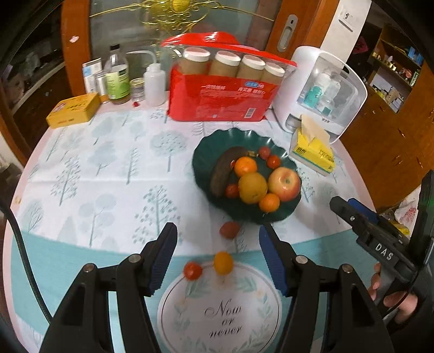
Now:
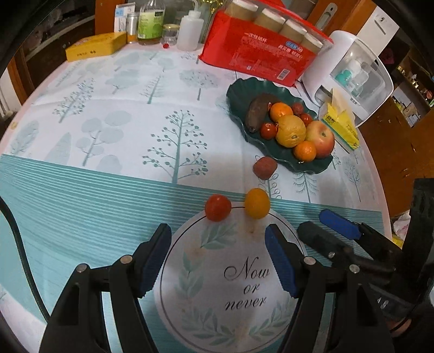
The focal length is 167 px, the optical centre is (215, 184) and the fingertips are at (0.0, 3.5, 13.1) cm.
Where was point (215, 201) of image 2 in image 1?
[190, 267]
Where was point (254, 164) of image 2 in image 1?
[220, 228]
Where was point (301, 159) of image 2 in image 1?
[265, 211]
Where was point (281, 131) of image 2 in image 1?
[243, 190]
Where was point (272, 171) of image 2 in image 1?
[237, 231]
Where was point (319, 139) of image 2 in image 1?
[283, 187]
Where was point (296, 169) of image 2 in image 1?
[261, 221]
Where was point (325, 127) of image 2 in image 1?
[289, 173]
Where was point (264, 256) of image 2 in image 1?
[235, 298]
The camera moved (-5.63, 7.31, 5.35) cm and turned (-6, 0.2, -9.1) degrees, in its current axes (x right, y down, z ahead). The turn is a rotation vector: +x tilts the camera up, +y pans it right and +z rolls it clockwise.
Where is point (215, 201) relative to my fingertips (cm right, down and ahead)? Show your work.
Same point in image 1: (190, 267)
Lens distortion: too large to triangulate
Estimated depth ≈ 17.5 cm
Right of the camera = (x - centre x) · depth / focal length = (215 - 215) · 17.5 / 167 = 0.0 cm
Down from the camera = (y - centre y) · depth / focal length = (201 - 184) · 17.5 / 167 = 1.8 cm
Offset = (right, down, depth) - fingertips = (0.0, 1.8, 17.5) - (0.0, 3.5, 13.1) = (0.0, -1.7, 4.4) cm
Would the fingertips close on that exact spot? no
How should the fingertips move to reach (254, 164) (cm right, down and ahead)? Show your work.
Same point in image 1: (220, 228)
Lens distortion: small
With the camera's turn undone = (220, 228) rotated by (6, -0.2, 9.1) degrees = (214, 210)
Disparity in y = 210 - 164 = 46 px
Pixels from centre = 210 - 184 = 26 px
Depth = (focal length · move down - pixels from centre · move ahead) / disparity = (167 · 7.31 - 26 · 5.35) / 46 = (1220.77 - 139.1) / 46 = 1081.67 / 46 = 23.5 cm
Right of the camera = (x - centre x) · depth / focal length = (254 - 215) · 23.5 / 167 = 5.5 cm
Down from the camera = (y - centre y) · depth / focal length = (164 - 184) · 23.5 / 167 = -2.8 cm
Offset = (right, down, depth) - fingertips = (5.5, -2.8, 23.5) - (0.0, 3.5, 13.1) = (5.5, -6.3, 10.4) cm
Would the fingertips close on that exact spot? no
